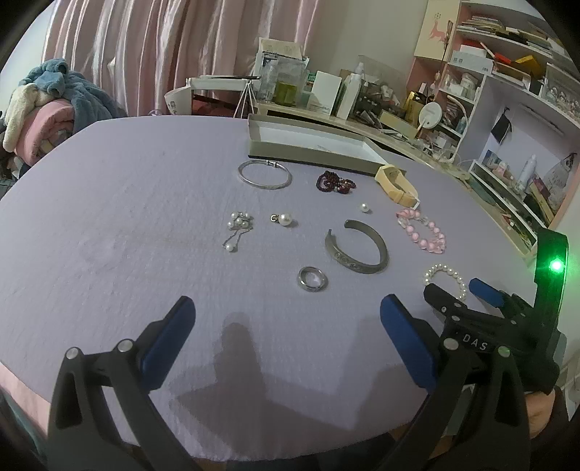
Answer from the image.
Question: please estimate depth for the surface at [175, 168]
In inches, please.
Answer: Maybe 10.0 in.

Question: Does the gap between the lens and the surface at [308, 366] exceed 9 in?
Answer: No.

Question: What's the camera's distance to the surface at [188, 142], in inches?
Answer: Close to 12.6 in.

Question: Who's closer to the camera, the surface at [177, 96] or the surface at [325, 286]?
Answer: The surface at [325, 286] is closer.

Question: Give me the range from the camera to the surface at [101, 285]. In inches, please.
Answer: 4.7 in, roughly.

